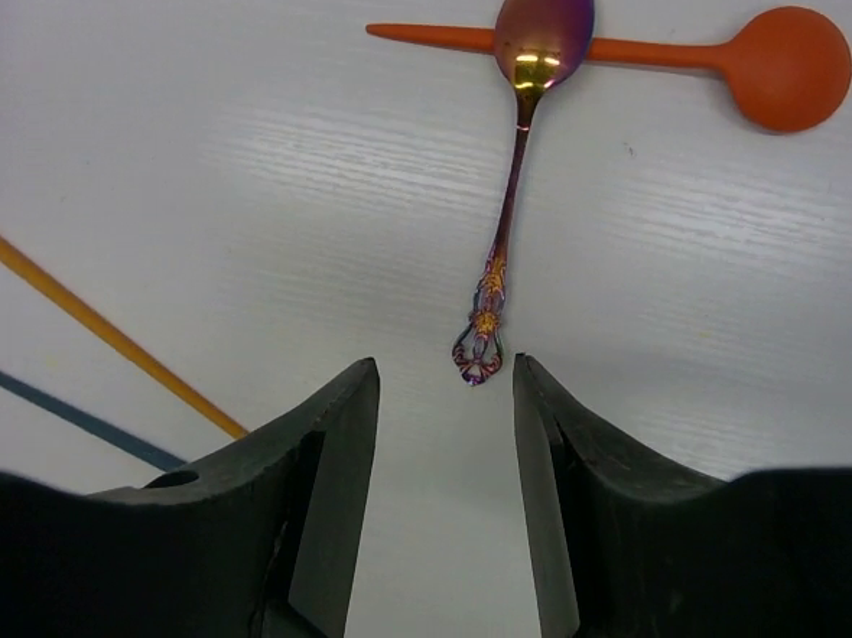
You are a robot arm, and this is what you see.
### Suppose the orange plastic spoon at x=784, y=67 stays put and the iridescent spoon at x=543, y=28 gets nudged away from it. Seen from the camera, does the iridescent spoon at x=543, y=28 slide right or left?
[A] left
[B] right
[A] left

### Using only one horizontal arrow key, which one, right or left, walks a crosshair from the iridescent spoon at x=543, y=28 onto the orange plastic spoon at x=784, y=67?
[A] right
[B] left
[A] right

